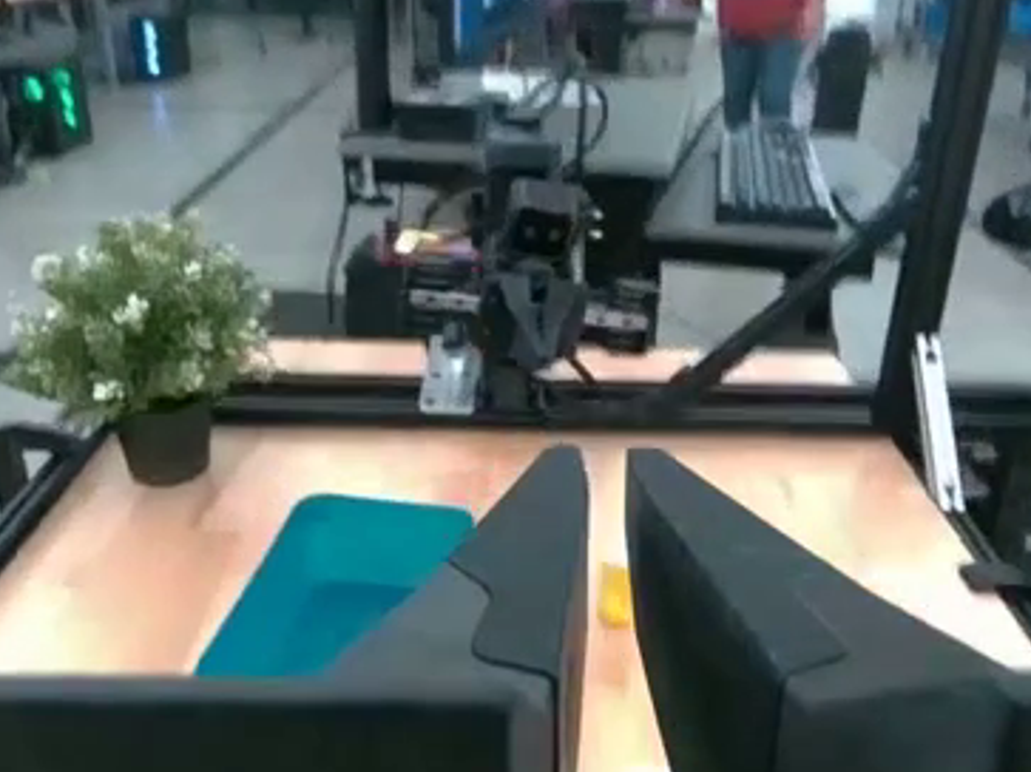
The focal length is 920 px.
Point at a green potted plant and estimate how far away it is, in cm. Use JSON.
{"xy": [140, 339], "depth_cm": 66.5}
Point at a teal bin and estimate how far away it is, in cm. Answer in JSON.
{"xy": [356, 552], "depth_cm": 64.3}
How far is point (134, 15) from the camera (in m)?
4.731
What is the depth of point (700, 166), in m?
1.361
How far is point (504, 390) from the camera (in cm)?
84.8
